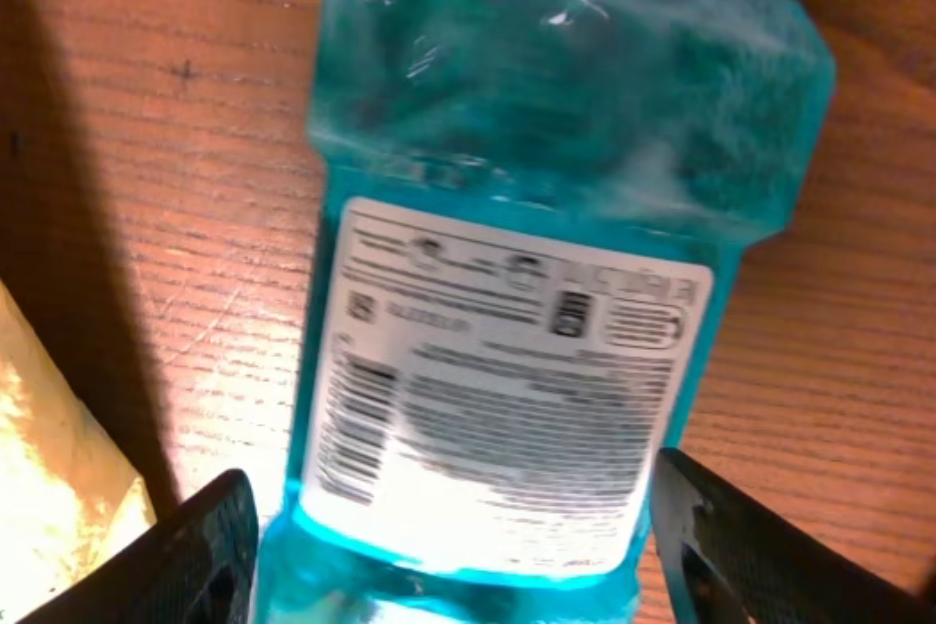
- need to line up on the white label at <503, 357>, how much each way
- Right: 10 mm, then up: 29 mm.
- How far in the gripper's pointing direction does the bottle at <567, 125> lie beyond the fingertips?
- 8 mm.
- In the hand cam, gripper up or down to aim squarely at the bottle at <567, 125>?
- Up.
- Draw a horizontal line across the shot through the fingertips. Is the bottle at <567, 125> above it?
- Yes.
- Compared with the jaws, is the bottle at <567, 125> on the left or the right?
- Right.
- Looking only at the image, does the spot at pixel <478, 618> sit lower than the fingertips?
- Yes.
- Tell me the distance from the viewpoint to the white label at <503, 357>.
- 84 mm.
